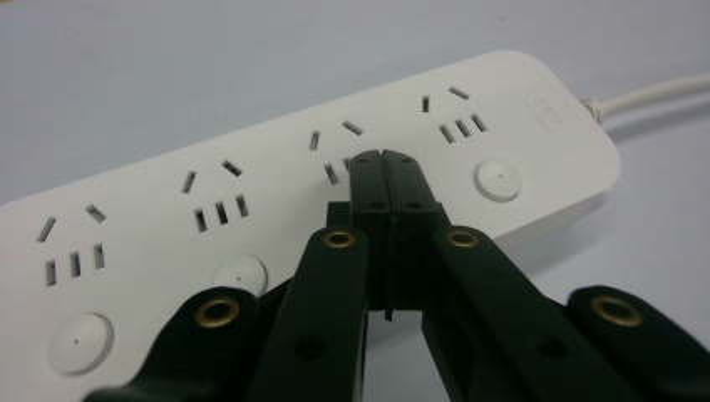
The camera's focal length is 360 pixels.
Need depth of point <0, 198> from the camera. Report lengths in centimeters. 15.0
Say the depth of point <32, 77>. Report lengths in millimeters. 181
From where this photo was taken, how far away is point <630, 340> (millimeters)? 55
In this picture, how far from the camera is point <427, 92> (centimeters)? 13.6
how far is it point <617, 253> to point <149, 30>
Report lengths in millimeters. 249
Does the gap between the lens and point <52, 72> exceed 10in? Nope
